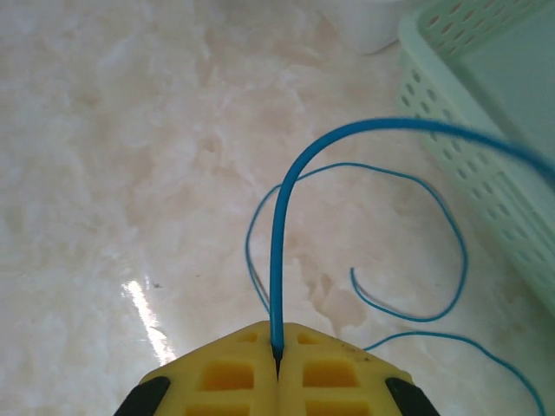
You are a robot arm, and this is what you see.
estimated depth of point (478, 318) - 21.5 cm.
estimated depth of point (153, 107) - 27.1 cm.
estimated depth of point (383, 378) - 6.3 cm.
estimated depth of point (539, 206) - 14.6 cm.
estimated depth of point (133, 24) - 28.9 cm.
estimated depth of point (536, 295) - 21.0 cm.
